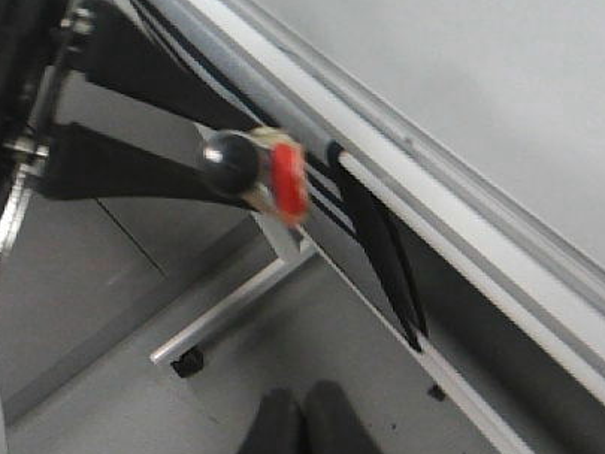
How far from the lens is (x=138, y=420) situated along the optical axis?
1270 millimetres

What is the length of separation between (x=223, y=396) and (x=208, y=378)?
48mm

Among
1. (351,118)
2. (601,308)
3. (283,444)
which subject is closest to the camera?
(283,444)

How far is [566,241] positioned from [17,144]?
0.178m

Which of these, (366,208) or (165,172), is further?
(366,208)

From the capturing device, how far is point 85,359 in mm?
1330

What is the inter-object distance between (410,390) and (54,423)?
653mm

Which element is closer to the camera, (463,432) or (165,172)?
(165,172)

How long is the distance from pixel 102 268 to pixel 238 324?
261mm

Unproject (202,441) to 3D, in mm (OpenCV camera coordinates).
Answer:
(-166, 356, 1209)

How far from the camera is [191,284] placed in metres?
1.321

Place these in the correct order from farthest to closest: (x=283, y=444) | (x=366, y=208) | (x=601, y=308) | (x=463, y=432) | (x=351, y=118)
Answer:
1. (x=463, y=432)
2. (x=366, y=208)
3. (x=351, y=118)
4. (x=601, y=308)
5. (x=283, y=444)

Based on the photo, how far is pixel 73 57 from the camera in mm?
220

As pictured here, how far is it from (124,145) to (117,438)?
113.4 cm

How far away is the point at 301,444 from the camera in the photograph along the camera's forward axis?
0.300ft

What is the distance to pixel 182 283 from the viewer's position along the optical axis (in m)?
1.307

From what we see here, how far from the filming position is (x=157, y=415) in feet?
4.139

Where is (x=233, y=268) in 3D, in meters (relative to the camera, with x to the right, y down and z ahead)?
(-0.126, 0.076, 1.340)

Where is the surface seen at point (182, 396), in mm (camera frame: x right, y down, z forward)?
(-208, 295, 1267)

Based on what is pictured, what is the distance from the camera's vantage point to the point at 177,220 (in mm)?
1191

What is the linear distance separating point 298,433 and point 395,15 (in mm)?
181

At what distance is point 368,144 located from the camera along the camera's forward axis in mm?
369

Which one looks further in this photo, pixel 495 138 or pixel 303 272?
pixel 303 272
